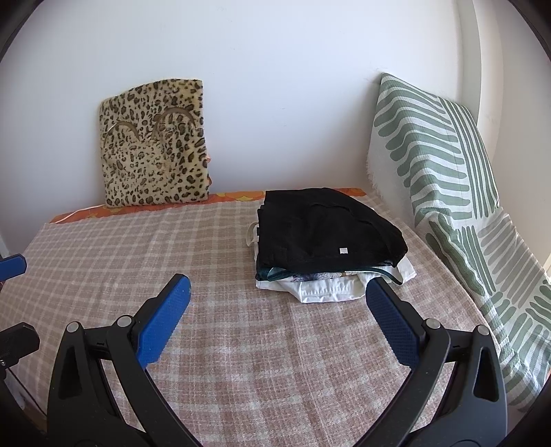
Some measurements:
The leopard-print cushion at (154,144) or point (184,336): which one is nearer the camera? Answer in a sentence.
Of the leopard-print cushion at (154,144) and point (184,336), the camera is closer to point (184,336).
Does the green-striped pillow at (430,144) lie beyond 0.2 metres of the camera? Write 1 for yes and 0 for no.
1
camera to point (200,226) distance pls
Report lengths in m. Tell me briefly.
Point (200,226) has a depth from the camera of 0.446 metres.
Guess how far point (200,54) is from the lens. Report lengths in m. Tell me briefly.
From the lens, point (200,54) is about 0.437 metres away.
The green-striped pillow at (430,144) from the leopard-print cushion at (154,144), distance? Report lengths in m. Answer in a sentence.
The vector from the green-striped pillow at (430,144) to the leopard-print cushion at (154,144) has a length of 0.801 metres.
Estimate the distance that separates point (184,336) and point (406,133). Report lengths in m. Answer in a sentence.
Measured point to point, point (184,336) and point (406,133) are 0.702 metres apart.
